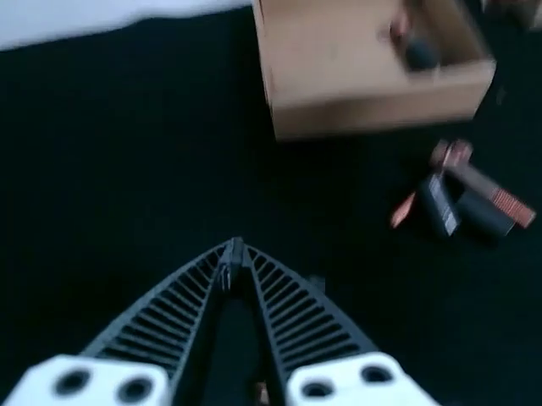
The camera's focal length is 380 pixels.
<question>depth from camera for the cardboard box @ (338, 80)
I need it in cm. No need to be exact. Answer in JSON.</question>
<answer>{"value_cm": 31}</answer>
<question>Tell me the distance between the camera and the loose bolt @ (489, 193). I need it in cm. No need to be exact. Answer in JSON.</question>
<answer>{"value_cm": 23}</answer>
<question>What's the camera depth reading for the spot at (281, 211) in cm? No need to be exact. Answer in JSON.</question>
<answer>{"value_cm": 26}</answer>
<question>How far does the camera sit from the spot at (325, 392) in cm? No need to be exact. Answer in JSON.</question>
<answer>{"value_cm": 7}</answer>
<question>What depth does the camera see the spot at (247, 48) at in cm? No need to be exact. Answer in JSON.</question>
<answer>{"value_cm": 35}</answer>
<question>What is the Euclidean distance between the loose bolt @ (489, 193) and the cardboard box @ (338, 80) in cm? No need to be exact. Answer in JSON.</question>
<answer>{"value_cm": 15}</answer>
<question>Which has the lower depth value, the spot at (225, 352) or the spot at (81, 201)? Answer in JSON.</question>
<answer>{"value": "spot at (225, 352)"}</answer>
